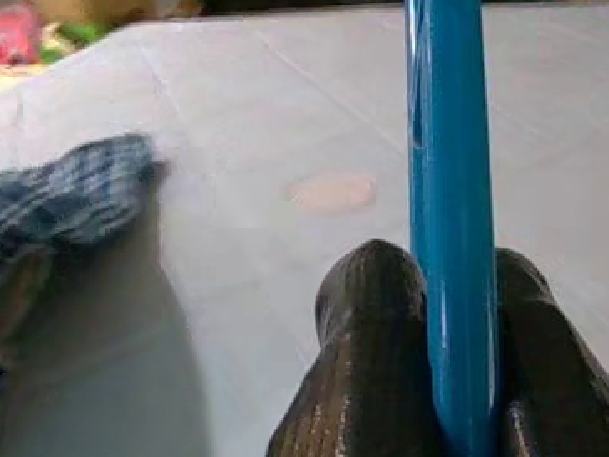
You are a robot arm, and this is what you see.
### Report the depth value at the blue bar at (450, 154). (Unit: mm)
The camera is 73 millimetres from the blue bar at (450, 154).

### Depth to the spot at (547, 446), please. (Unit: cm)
Depth: 5.8 centimetres.

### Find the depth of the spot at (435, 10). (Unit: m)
It's 0.079 metres away.

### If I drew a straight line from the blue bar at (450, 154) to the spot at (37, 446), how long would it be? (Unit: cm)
My estimate is 21.3 centimetres.

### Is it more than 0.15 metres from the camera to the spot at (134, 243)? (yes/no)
Yes

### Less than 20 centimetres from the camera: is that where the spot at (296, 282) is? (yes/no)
No

